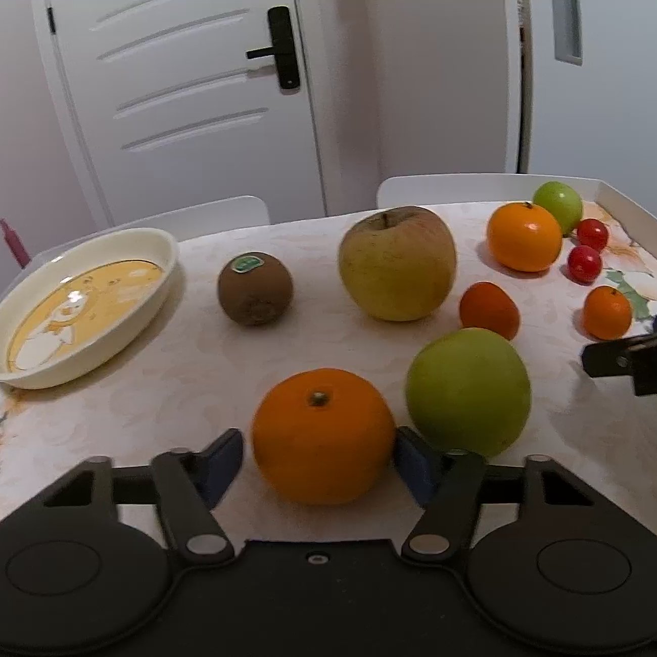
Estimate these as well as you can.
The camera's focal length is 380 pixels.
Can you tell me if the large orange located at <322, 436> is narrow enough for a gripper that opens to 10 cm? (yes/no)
yes
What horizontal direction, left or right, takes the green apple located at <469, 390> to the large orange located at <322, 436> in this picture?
left
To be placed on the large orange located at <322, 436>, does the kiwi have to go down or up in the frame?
down
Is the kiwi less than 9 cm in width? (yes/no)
yes
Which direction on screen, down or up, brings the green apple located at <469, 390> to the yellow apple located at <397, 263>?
up
